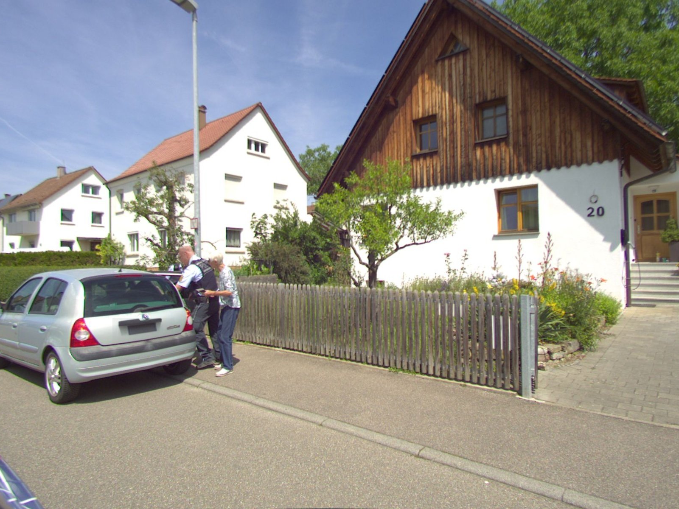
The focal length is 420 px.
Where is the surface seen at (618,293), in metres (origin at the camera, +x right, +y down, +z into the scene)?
(6.77, 0.92, 10.44)

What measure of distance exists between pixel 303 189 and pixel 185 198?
17.1 m

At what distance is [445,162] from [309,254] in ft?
19.8

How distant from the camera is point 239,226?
24.3 metres

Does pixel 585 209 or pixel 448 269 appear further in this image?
pixel 448 269

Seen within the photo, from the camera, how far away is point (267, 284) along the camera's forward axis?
22.7 ft

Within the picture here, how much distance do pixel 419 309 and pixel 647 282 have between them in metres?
9.88

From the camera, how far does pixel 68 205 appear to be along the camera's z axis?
3748 centimetres

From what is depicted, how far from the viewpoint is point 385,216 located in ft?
23.8

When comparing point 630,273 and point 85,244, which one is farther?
point 85,244

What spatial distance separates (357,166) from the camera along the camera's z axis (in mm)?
15409

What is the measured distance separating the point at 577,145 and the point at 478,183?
2.65 meters

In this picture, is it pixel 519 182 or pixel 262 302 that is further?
pixel 519 182

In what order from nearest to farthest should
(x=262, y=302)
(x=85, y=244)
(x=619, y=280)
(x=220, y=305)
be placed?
(x=220, y=305)
(x=262, y=302)
(x=619, y=280)
(x=85, y=244)

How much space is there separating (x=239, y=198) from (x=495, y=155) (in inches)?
628

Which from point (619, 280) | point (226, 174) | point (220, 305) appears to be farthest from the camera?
point (226, 174)

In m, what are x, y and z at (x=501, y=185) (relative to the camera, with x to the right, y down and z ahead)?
(4.66, -1.93, 12.29)

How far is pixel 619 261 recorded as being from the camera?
10.6 metres

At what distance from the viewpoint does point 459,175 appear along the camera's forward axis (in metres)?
13.1

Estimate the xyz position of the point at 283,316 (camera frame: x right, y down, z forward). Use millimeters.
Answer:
(-1071, 1146, 8055)

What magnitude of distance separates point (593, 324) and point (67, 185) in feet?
139

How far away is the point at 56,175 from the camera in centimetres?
4156

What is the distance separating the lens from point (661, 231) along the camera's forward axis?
42.9 ft
